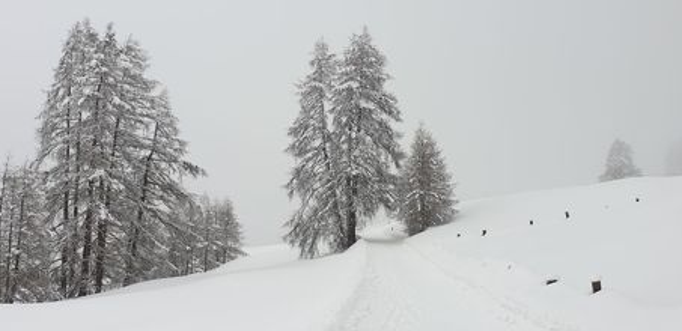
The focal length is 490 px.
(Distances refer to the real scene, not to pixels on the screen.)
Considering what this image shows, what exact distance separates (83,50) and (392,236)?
23925 mm

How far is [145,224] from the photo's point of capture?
2576cm

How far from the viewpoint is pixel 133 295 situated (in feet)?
52.9

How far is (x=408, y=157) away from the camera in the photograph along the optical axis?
119 feet

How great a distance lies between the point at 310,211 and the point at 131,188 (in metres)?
10.8

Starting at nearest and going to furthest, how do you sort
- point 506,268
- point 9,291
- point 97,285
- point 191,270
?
point 506,268 < point 97,285 < point 9,291 < point 191,270

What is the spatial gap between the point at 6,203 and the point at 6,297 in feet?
16.3

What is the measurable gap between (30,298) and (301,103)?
19.5m

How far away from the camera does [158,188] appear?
27.8m

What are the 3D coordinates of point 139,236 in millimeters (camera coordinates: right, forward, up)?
(-10600, 25985, -3761)

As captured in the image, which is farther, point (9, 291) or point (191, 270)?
point (191, 270)

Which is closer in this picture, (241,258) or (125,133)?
(125,133)

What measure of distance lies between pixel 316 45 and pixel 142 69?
1113 centimetres

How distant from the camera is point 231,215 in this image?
56191 millimetres

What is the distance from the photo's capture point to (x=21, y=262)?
27457mm

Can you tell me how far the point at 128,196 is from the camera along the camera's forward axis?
23294 mm

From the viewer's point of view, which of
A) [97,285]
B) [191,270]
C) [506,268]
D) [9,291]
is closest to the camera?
[506,268]

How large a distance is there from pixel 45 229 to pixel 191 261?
26.4 metres

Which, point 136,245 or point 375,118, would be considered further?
point 375,118

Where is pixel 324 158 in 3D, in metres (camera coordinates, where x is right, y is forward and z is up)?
(-1.03, 30.68, 0.42)

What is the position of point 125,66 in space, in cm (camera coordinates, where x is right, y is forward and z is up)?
(-1023, 2356, 469)

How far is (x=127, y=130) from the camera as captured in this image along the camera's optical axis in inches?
961

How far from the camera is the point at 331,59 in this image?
107 feet
